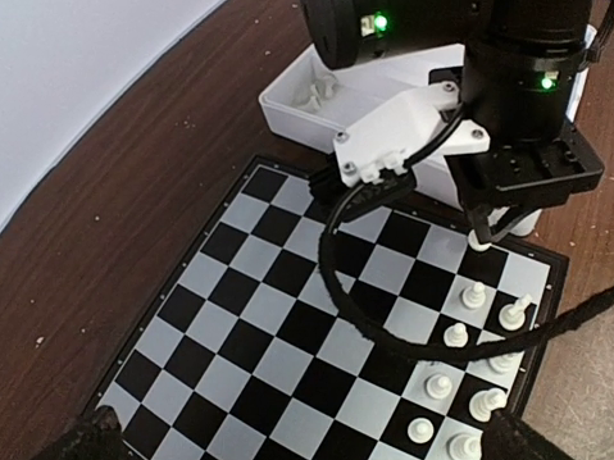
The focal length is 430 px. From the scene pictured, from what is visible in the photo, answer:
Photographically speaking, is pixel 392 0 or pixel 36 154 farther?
pixel 36 154

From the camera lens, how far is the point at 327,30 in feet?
0.434

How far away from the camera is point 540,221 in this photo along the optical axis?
1.037ft

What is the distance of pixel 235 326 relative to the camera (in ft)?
1.003

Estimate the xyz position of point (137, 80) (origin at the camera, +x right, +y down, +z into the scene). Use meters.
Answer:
(-0.231, -0.203, 0.532)

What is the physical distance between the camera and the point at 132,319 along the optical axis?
343 millimetres

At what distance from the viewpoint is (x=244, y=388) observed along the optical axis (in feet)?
0.917

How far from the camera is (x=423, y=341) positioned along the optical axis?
0.273 metres

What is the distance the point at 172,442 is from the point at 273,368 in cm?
9.1

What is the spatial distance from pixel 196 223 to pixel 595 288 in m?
0.340

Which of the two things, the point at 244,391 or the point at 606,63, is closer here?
the point at 244,391

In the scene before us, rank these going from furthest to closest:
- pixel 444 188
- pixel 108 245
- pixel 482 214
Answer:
pixel 108 245
pixel 444 188
pixel 482 214

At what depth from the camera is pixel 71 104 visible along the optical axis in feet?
1.617

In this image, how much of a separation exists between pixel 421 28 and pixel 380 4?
0.058ft

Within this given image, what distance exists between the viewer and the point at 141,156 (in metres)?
0.445

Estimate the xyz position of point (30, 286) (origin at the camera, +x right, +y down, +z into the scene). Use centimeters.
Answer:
(-28.9, 6.1, 38.5)

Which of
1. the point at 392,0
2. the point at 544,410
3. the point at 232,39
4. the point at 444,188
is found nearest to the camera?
the point at 392,0

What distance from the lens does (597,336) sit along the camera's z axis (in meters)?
0.259

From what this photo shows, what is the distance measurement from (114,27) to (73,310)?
380 mm

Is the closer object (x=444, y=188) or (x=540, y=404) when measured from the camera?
(x=540, y=404)

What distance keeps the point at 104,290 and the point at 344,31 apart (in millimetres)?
334

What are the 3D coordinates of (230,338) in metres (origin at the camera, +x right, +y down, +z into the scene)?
(-0.055, 0.079, 0.301)

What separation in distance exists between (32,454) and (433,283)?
0.363m
